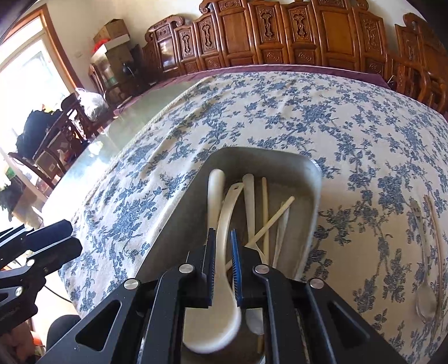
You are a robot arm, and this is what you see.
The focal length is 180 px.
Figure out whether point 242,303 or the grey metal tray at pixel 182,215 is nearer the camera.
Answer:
Point 242,303
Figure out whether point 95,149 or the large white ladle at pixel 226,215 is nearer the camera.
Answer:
The large white ladle at pixel 226,215
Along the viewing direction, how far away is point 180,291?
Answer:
6.3 cm
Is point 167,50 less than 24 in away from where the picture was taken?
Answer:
No
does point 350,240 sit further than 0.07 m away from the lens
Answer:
Yes
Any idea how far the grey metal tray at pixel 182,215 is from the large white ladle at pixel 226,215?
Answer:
4.4 cm
